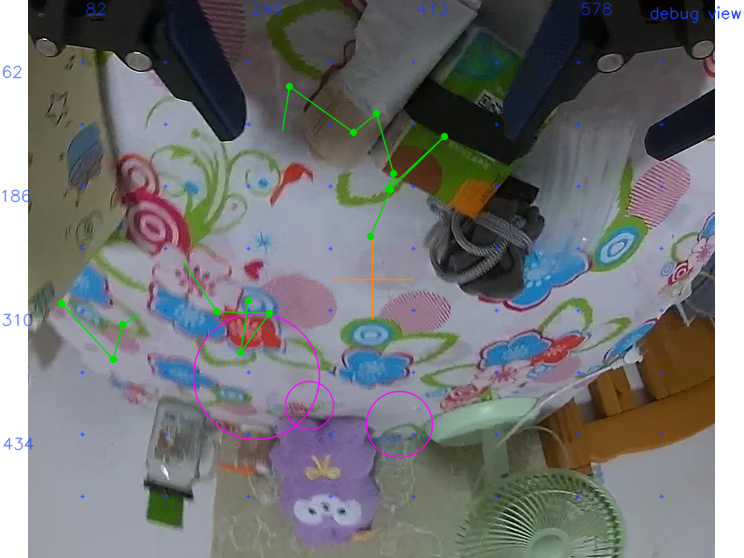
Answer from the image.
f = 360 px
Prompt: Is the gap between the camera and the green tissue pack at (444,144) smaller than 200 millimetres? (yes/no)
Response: yes

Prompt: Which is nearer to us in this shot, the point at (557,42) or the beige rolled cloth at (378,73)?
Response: the point at (557,42)

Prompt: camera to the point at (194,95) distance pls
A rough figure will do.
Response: 77 millimetres

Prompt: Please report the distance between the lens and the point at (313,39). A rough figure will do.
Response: 123 millimetres

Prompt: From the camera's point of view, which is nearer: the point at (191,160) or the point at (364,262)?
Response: the point at (191,160)

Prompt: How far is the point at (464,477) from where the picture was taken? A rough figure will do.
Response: 538 millimetres

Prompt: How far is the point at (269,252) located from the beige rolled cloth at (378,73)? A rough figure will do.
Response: 132 millimetres

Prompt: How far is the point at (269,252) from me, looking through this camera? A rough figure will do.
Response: 218 millimetres

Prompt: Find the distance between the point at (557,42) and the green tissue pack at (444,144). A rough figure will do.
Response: 73 millimetres

